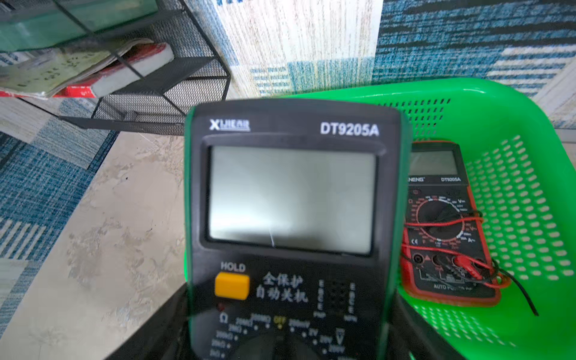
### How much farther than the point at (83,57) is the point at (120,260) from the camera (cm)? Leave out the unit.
8.0

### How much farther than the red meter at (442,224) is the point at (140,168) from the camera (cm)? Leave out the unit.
22.8

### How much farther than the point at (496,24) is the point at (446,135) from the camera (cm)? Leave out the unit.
6.3

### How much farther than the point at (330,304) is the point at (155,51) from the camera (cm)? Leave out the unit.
25.1

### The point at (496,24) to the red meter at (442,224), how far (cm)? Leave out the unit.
21.6

